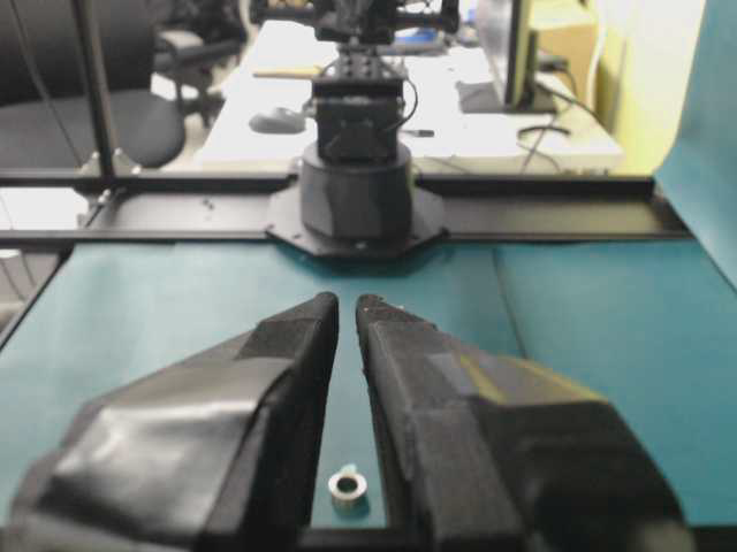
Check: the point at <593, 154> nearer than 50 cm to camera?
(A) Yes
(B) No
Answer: (B)
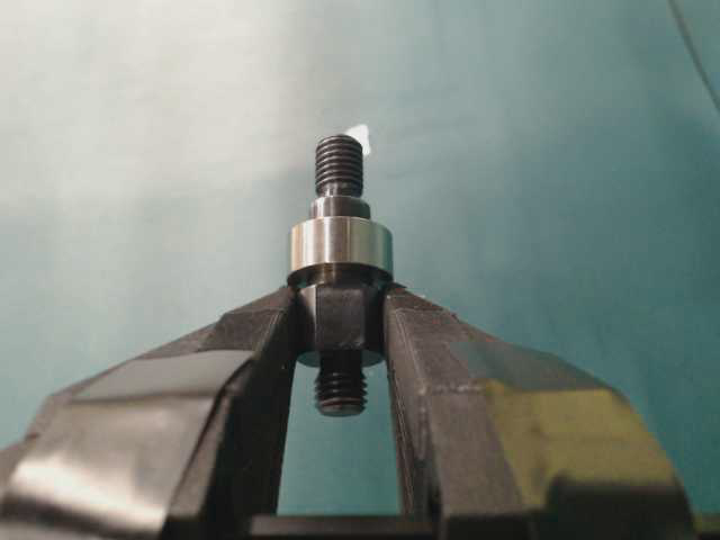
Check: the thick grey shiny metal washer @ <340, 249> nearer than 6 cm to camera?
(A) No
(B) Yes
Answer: (A)
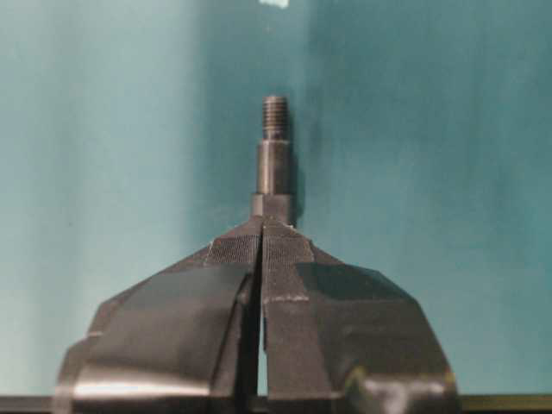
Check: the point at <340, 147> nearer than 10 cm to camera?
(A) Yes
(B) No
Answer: (B)
